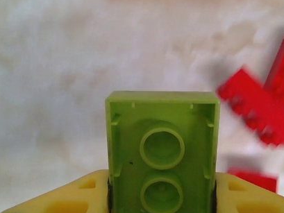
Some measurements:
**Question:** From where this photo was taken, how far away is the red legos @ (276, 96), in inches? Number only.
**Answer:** 7.9

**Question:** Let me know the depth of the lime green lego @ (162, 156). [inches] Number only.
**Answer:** 3.3

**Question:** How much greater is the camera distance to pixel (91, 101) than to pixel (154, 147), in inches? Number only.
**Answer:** 5.7

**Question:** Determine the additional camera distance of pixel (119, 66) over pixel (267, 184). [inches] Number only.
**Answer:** 1.5

